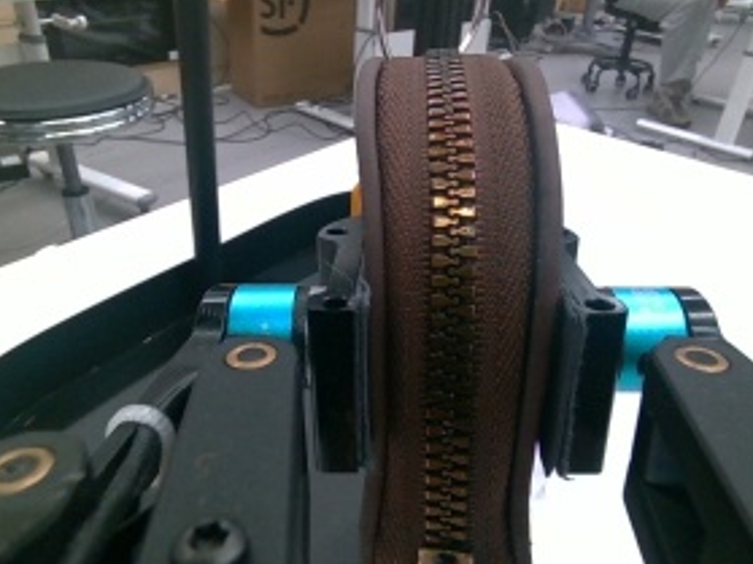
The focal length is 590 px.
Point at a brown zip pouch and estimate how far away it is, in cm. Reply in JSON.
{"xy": [460, 184], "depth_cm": 8.3}
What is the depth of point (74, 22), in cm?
162.6
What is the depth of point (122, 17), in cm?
233.0
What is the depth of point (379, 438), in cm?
9.1
